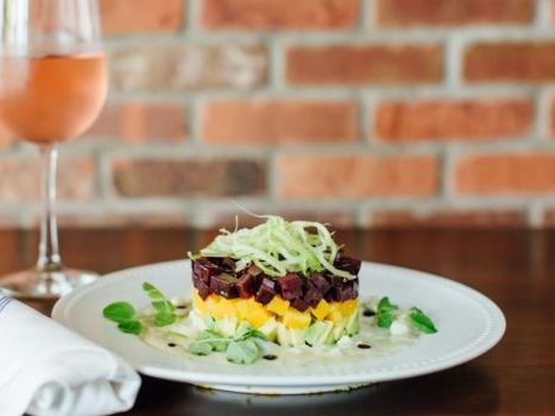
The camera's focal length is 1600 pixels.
How wide is the stacked salad tower located at (278, 283), so I know how far to open the claw in inches?
Answer:
About 4.2 inches.
From the image, estimate how long the plate rim located at (316, 379) really is. [inches]
Answer:
About 10.7 inches.
Figure out the length of the plated food located at (276, 364). [inches]
Answer:
About 11.4 inches.
Say which is nearer to the lens: the red brick located at (454, 119) or the shaved fennel located at (279, 247).
Answer:
The shaved fennel.
